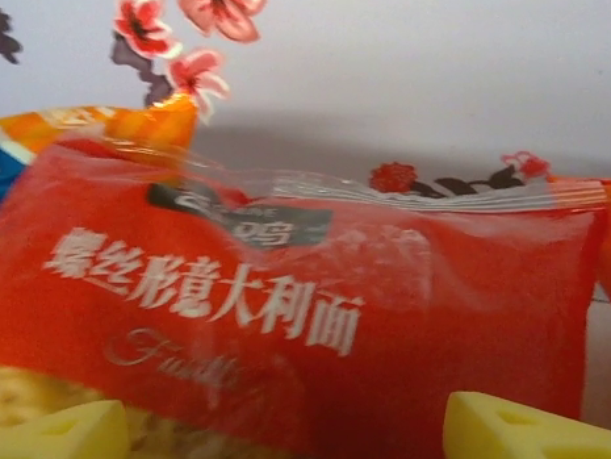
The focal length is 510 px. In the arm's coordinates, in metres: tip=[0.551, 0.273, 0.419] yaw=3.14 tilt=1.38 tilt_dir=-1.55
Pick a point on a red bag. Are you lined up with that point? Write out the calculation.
Red bag: pixel (287, 299)
Where the gripper would land if lowered vertically: (292, 447)
Error right in the image ≈ 0.001 m
Error up in the image ≈ 0.026 m
Image right, in the arm's axes = (cos(yaw), sin(yaw)) = (cos(3.14), sin(3.14)) = (-1.000, 0.002)
Image up, in the arm's axes = (-sin(yaw), cos(yaw)) = (-0.002, -1.000)
Move = error right × image right + error up × image up = 0.001 × (-1.000, 0.002) + 0.026 × (-0.002, -1.000) = (-0.001, -0.026) m
New position = tip + move = (0.551, 0.273) + (-0.001, -0.026) = (0.550, 0.247) m
Length of the move = √((-0.001)² + (-0.026)²) = 0.026 m
Lined up (within 0.02 m)? 0.026 ≥ 0.02, so no
